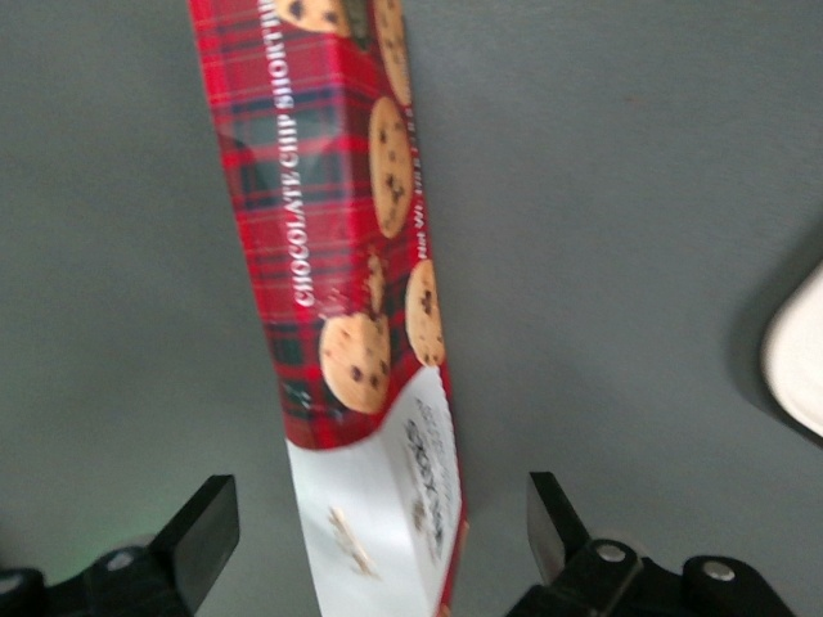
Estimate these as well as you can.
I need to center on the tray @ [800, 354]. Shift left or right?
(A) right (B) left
(A)
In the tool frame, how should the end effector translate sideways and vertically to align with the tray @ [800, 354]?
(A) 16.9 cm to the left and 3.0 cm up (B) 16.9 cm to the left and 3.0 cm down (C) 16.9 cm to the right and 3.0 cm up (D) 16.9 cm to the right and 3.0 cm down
(C)
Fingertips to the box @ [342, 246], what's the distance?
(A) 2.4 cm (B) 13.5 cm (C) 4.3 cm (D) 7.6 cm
(D)
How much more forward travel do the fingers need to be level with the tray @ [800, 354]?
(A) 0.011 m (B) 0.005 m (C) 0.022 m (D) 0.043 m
(D)
